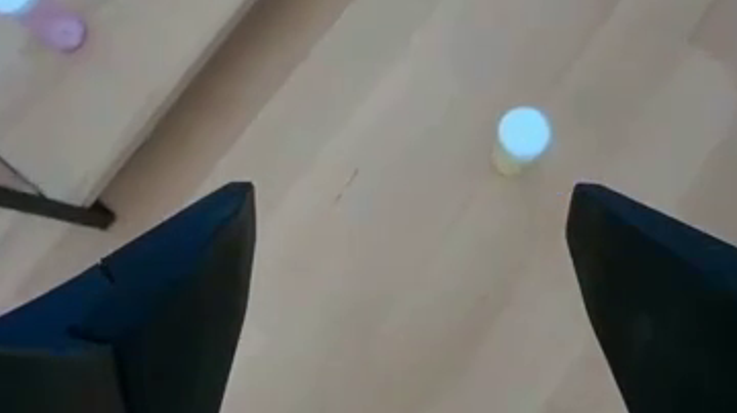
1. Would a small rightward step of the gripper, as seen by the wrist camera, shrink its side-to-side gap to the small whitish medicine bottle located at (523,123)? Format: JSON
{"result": "yes"}
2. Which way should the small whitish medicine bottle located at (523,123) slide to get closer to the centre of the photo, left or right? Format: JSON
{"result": "left"}
